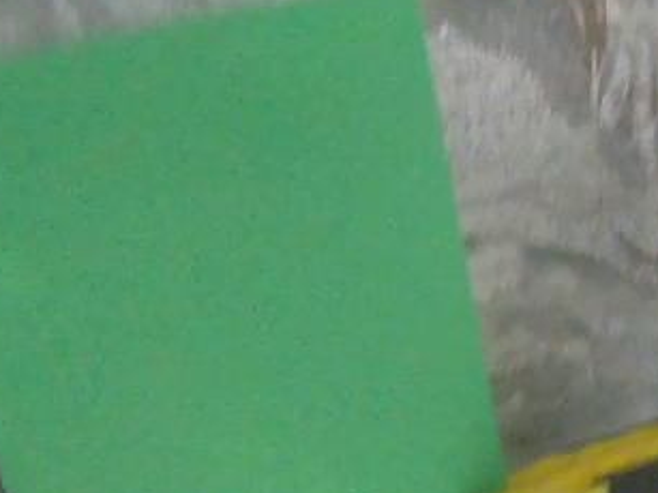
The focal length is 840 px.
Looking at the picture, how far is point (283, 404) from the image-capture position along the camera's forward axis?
19.2cm

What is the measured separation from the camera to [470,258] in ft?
0.728

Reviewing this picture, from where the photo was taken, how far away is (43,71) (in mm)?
164

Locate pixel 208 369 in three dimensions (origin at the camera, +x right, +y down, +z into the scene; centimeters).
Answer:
(-2.5, 2.6, 18.2)

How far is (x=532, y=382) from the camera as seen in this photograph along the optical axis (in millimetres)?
236

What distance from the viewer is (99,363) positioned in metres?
0.170

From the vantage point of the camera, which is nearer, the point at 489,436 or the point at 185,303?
the point at 185,303

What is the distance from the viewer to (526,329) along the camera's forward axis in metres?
0.234

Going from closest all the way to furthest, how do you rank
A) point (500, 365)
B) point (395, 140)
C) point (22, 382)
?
point (22, 382) < point (395, 140) < point (500, 365)

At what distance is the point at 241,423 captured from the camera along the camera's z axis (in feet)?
0.611

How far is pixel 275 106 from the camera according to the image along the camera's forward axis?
0.190m

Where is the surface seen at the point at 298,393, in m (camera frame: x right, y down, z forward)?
(-0.006, 0.033, 0.194)

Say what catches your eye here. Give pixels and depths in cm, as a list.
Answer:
- paper (200, 335): 18.1 cm

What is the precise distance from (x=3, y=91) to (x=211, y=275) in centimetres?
5.3

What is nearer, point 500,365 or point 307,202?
point 307,202

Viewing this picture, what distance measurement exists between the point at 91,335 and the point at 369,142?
7.8 centimetres

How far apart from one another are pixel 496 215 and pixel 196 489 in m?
0.105
